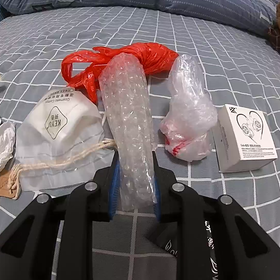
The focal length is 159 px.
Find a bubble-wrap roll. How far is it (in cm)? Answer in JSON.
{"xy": [130, 115], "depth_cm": 11.9}
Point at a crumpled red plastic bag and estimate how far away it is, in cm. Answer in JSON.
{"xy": [145, 59], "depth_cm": 18.3}
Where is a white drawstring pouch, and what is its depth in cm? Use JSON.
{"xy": [63, 125], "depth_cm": 13.3}
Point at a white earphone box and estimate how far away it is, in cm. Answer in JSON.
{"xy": [248, 136], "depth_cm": 13.9}
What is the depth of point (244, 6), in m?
0.46
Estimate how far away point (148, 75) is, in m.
0.23
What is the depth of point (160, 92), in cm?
21.5
